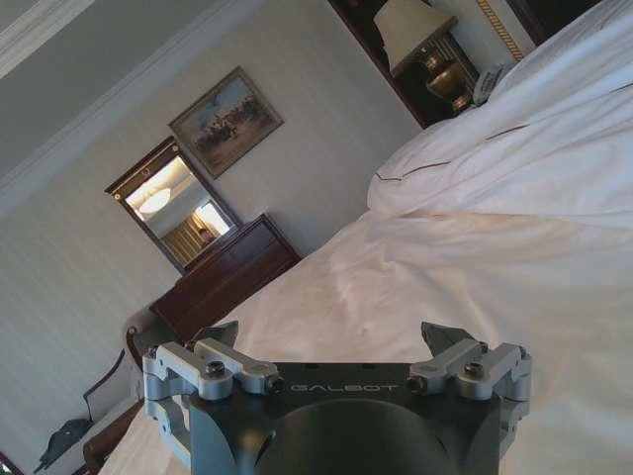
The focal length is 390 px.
Roughly how far is the surface at (418, 237) from the surface at (302, 219) in the actual scene? Report lengths in mm.
=> approximately 2751 mm
Along the viewing direction, how far away is the surface at (595, 405)? Report lengths in mm.
=> approximately 243 mm
Please tell me whether the surface at (396, 178) or the surface at (125, 291) is farther from the camera.
=> the surface at (125, 291)
